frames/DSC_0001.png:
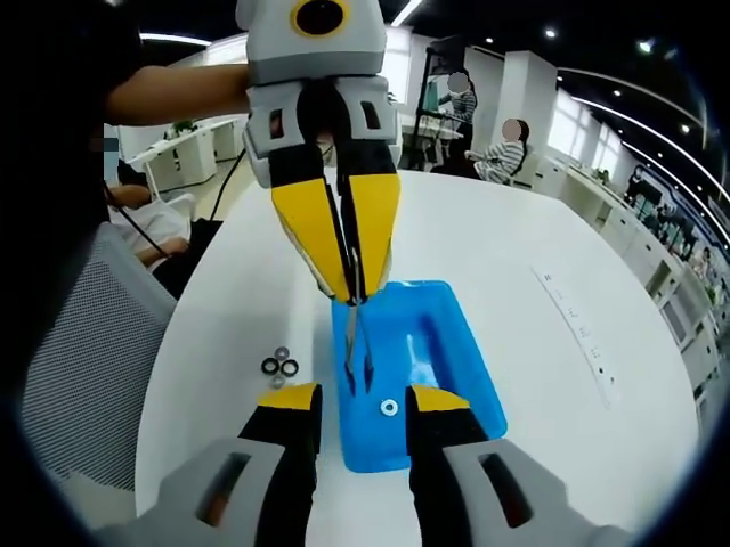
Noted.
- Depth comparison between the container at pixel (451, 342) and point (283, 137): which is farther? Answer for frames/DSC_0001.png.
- the container at pixel (451, 342)
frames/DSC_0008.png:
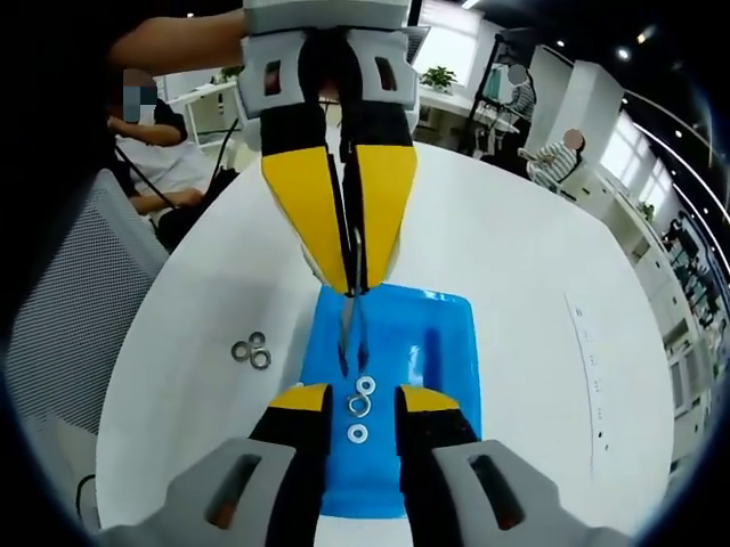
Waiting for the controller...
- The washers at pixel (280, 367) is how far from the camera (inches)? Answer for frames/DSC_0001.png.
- 8.5 in
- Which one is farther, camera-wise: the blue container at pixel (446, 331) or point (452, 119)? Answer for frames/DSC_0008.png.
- point (452, 119)
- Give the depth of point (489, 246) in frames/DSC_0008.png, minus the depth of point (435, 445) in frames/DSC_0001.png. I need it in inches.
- 10.4 in
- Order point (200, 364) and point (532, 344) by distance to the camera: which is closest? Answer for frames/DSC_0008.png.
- point (200, 364)
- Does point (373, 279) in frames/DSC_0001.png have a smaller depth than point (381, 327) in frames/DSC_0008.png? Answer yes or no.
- yes
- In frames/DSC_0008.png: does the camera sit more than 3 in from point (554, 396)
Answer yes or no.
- yes
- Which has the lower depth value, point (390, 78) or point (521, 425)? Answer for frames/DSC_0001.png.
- point (521, 425)
